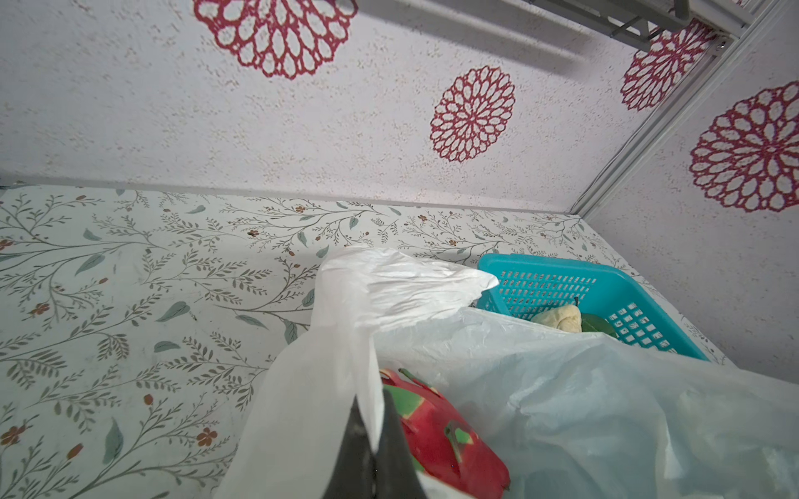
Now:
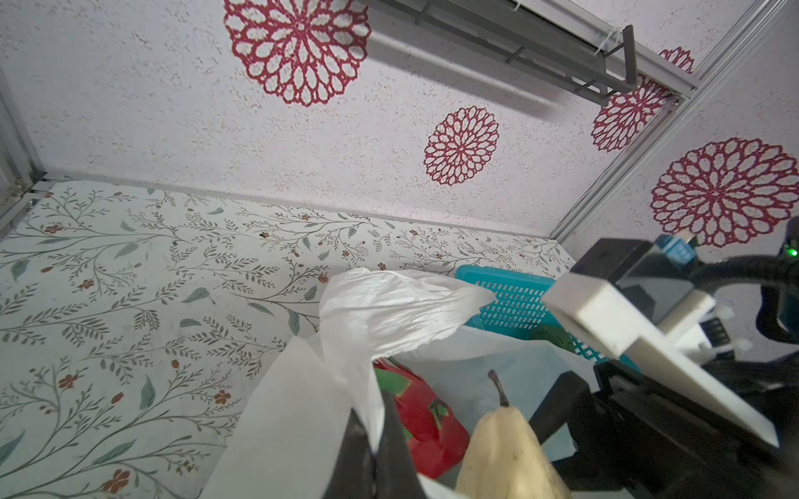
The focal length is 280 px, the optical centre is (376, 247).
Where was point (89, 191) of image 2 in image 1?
[47, 196]
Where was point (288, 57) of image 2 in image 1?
[263, 18]
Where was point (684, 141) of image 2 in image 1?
[731, 91]
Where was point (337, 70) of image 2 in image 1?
[324, 31]
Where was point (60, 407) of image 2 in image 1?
[2, 470]
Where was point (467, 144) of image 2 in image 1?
[478, 112]
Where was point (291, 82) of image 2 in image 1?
[270, 50]
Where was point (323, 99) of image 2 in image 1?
[310, 68]
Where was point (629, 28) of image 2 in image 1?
out of view
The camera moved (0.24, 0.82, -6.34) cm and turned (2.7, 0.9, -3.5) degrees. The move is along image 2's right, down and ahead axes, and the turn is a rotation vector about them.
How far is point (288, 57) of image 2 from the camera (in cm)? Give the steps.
Same point in image 1: (263, 18)
Lens distortion: small, but non-square pixels can throw off triangulation
Depth by eye ~ 43.3 cm
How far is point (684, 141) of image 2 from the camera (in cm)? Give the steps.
Same point in image 1: (731, 91)
Lens distortion: small, but non-square pixels can throw off triangulation
Depth by eye ~ 63.4 cm
